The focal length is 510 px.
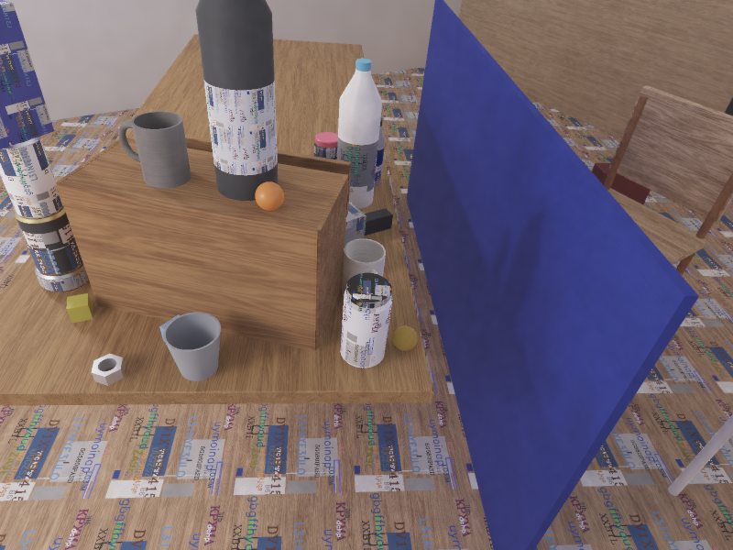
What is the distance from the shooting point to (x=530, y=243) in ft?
3.740

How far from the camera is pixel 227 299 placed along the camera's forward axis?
77.8 centimetres

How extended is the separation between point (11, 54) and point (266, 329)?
50.3cm

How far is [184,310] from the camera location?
814 millimetres

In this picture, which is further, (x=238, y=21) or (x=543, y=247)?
(x=543, y=247)

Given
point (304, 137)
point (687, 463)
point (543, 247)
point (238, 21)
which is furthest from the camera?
point (687, 463)

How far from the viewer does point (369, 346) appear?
754 mm

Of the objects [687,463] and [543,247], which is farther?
[687,463]

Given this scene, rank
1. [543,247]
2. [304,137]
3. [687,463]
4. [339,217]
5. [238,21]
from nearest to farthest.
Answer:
[238,21] < [339,217] < [543,247] < [304,137] < [687,463]

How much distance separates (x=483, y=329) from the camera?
56.87 inches

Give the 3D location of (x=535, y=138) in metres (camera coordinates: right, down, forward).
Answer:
(0.374, -0.301, 1.121)

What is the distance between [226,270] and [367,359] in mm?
249

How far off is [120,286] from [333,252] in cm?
34.6

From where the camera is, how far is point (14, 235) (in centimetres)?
220.9

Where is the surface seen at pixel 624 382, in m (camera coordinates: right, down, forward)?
(0.399, 0.166, 0.785)

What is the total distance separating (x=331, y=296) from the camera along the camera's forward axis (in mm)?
846

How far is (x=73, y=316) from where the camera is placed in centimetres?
81.1

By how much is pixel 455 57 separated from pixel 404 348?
1.346 metres

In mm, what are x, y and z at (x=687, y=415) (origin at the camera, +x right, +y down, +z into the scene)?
(1092, 478, 1726)

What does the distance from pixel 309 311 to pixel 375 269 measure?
0.154 meters

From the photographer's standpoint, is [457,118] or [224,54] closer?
[224,54]

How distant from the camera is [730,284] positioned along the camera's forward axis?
2.336 m

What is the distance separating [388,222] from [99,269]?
0.560 metres
